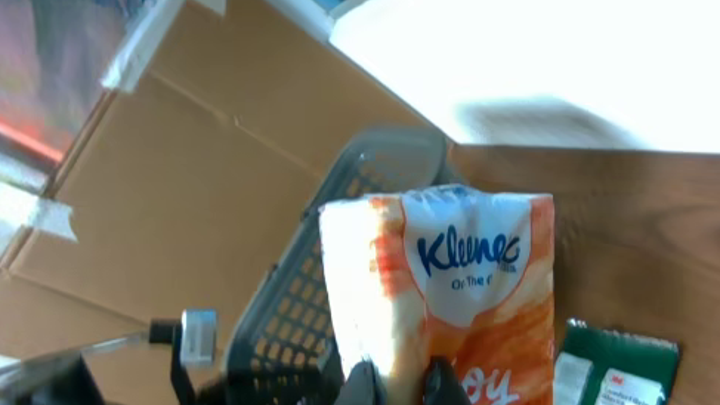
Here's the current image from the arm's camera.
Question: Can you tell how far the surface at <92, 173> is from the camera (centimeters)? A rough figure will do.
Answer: 80

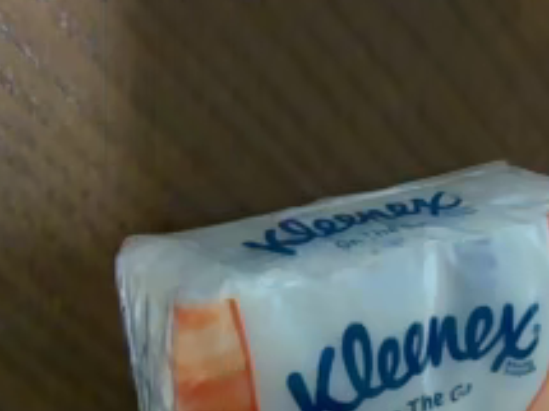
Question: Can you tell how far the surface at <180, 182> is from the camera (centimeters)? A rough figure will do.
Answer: 10

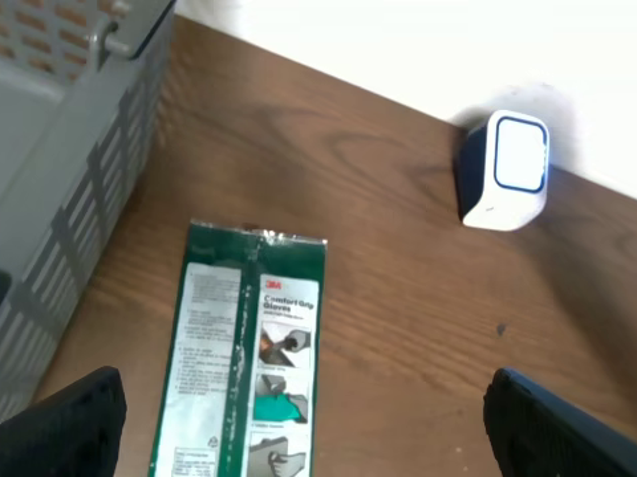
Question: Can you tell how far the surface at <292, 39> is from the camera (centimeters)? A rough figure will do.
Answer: 52

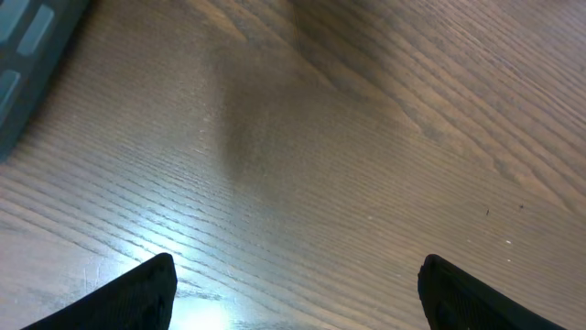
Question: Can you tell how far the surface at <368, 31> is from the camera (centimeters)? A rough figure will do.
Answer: 24

